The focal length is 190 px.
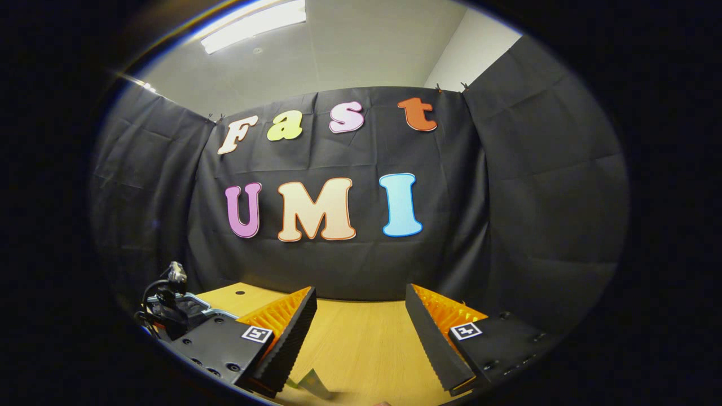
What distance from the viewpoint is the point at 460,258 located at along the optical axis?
72.0cm

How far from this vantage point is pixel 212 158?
0.864m

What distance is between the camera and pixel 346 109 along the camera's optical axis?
863mm

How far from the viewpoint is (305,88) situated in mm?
1826

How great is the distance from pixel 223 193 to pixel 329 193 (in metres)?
0.650

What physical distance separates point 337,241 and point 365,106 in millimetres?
822

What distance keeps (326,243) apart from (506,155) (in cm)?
95.9

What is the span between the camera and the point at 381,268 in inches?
28.55

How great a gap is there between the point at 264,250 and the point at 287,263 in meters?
0.144

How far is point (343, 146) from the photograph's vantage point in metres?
0.829

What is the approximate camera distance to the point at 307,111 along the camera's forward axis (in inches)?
34.56

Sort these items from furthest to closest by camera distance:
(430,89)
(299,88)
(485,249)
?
(299,88)
(430,89)
(485,249)

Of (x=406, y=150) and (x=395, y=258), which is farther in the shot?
(x=406, y=150)

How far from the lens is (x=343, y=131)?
33.12 inches

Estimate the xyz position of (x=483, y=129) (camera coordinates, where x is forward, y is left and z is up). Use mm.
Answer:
(739, -676, 487)

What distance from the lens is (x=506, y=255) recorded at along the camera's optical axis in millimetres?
589

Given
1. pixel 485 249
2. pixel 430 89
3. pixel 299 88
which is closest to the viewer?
pixel 485 249

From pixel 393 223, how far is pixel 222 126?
144.5 cm

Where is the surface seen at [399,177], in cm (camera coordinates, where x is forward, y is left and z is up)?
(78.5, -17.4, 15.1)

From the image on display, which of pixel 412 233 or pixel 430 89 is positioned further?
pixel 430 89

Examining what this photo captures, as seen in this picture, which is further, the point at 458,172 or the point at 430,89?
the point at 430,89

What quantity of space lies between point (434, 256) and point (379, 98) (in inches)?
38.95

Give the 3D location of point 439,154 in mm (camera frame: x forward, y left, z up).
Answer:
(787, -382, 295)
